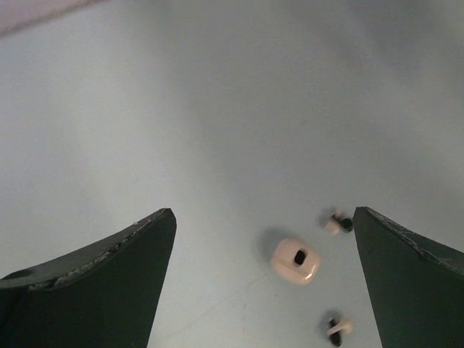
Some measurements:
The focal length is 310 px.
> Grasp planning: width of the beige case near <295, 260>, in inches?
2.1 inches
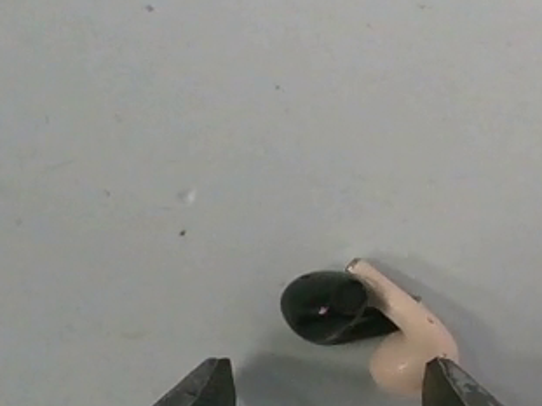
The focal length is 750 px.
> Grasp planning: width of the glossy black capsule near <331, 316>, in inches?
0.7 inches
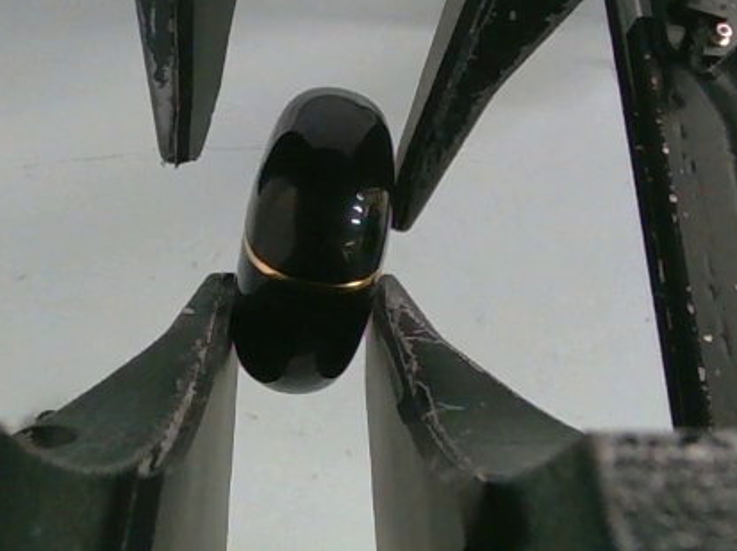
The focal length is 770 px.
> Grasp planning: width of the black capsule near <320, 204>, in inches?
0.8 inches
